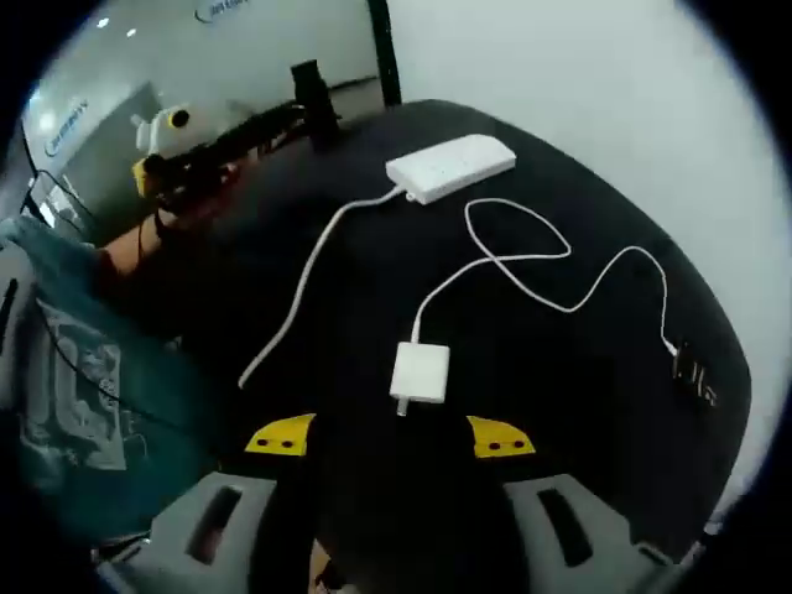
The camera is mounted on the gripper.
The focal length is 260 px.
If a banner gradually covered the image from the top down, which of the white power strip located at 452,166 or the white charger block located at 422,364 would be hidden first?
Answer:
The white power strip.
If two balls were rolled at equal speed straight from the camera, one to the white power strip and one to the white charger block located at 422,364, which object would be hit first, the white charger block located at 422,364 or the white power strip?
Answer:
The white charger block.
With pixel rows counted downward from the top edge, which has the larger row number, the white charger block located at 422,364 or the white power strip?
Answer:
The white charger block.
